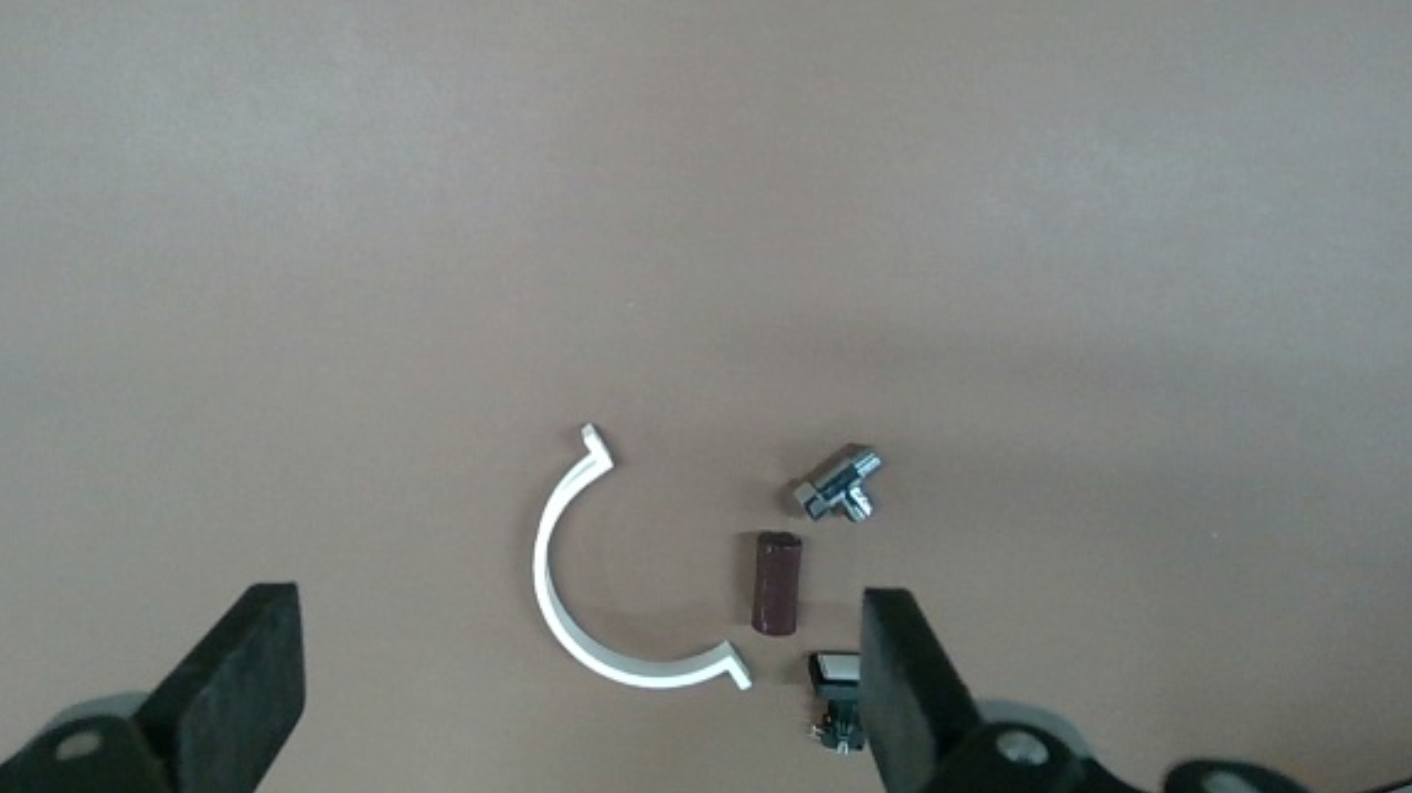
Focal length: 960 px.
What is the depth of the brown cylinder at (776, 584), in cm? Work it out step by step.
Physical size ~ 6.6 cm
Edges: (773, 634), (780, 534)
Size in pixels = sqrt((780 - 773)**2 + (634 - 534)**2) = 100 px
Depth = focal length * physical size / size in pixels = 960 * 6.6 / 100 = 63.4 cm
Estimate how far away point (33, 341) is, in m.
0.612
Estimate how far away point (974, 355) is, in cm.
63.3
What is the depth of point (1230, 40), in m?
0.624
